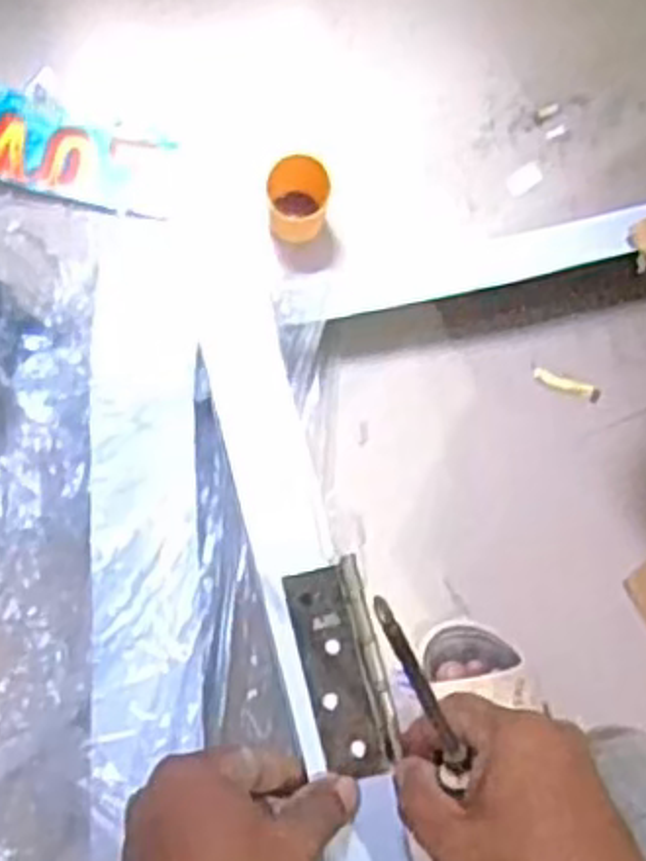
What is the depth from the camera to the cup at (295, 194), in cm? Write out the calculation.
Edges: (298, 153), (298, 245)
Actual span parallel to the image plane ≈ 9.0 cm
Span in pixels = 245 - 153 = 92 px
Focal length ≈ 1130 px
Distance from the camera = focal length × actual span / span in pixels = 1130 × 9.0 / 92 = 110.5 cm
